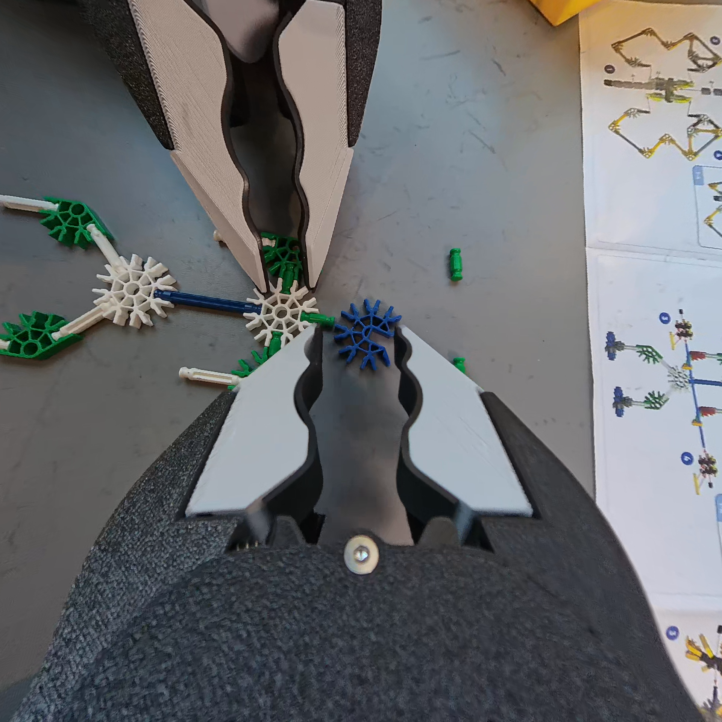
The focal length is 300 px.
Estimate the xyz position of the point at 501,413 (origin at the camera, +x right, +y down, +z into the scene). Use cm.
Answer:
(4.0, 1.5, 8.7)

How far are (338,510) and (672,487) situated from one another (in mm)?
175

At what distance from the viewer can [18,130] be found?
0.559ft

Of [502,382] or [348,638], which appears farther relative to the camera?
[502,382]

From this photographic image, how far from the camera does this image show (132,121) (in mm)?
175

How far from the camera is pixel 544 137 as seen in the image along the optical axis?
19.0cm

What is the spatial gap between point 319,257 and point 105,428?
13.5 centimetres

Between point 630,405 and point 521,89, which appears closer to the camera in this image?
point 630,405

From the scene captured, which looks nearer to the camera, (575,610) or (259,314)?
(575,610)

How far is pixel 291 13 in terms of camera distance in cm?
10.5

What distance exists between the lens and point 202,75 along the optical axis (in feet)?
0.340

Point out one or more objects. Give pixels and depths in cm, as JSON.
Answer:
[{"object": "loose blue plastic snowflake connector", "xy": [366, 334], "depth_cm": 16.3}]

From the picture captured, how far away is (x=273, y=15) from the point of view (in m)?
0.119

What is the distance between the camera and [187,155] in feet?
0.370

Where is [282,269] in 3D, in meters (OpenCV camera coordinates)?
(-0.042, -0.049, 0.162)

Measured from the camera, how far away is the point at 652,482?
0.522 ft

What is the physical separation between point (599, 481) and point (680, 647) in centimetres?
8.3

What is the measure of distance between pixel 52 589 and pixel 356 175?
0.839 ft
